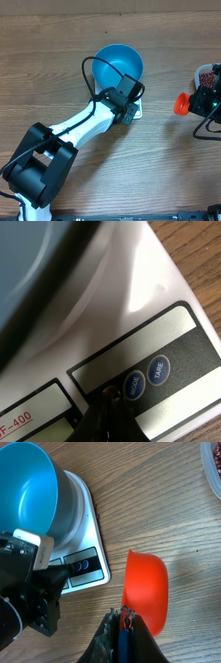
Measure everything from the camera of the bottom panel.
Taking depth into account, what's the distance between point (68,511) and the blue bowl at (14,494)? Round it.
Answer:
Just about 14 centimeters.
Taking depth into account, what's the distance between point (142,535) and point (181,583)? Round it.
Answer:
Just about 10 centimeters.
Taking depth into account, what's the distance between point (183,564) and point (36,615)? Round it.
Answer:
Just about 21 centimeters.
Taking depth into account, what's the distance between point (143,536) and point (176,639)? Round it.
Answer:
Just about 16 centimeters.
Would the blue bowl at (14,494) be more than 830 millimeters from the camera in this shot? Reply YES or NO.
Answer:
NO
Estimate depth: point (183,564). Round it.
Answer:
Maybe 28 centimeters.
